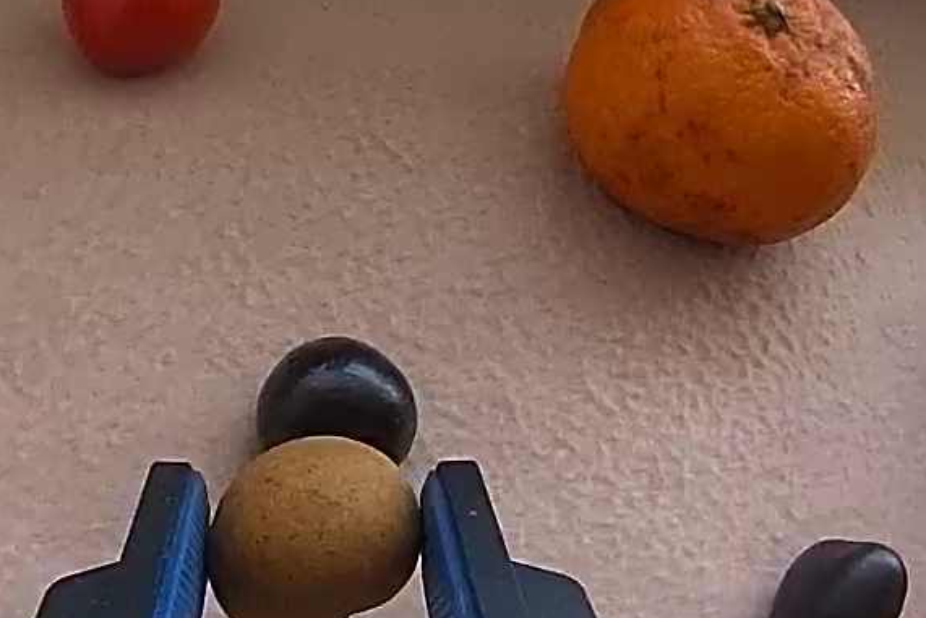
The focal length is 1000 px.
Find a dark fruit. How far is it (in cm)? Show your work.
Position in the image: (330, 390)
Opposite edges: (262, 388), (415, 404)
Size in pixels = sqrt((415 - 262)**2 + (404 - 388)**2) = 154 px
Real size ~ 2.4 cm
Depth = focal length * real size / size in pixels = 1000 * 2.4 / 154 = 15.6 cm
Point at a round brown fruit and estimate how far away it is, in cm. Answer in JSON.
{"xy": [312, 536], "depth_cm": 11.1}
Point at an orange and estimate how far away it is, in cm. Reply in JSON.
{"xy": [717, 90], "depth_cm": 18.3}
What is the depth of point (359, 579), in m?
0.111
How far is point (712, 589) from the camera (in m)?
0.156
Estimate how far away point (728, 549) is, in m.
0.162
